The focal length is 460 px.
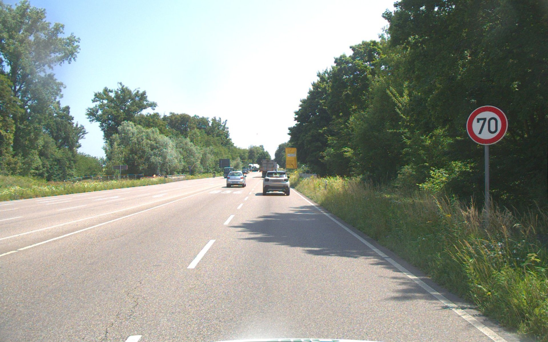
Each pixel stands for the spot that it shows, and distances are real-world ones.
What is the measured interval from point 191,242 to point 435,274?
5.52 metres

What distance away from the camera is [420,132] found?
775 inches

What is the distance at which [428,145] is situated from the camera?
29.6 meters

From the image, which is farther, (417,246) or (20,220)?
(20,220)

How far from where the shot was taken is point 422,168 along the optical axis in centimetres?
3038

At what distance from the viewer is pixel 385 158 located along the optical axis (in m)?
42.1

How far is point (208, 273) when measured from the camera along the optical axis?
714cm

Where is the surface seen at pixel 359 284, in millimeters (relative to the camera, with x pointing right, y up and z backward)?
(1129, -1553, -6439)

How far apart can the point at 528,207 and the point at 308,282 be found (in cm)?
1619

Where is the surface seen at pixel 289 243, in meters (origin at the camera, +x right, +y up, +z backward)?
(0.24, -1.59, -10.19)

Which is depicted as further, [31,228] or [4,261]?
[31,228]

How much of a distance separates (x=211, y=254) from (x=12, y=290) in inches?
138

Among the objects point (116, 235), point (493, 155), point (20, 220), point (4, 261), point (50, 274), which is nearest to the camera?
point (50, 274)

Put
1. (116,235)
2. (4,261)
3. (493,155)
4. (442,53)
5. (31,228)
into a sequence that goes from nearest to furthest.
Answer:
(4,261), (116,235), (442,53), (31,228), (493,155)

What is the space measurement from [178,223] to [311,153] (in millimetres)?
66004

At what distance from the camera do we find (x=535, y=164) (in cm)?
1767

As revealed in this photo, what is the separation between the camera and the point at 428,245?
7.89 m

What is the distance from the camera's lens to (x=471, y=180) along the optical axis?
21.2 m

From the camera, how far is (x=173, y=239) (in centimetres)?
1069

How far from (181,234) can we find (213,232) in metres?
0.83

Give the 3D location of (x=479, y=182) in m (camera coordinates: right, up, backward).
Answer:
(9.10, -0.61, -20.91)

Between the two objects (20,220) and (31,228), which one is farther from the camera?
(20,220)

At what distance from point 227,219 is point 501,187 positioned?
482 inches
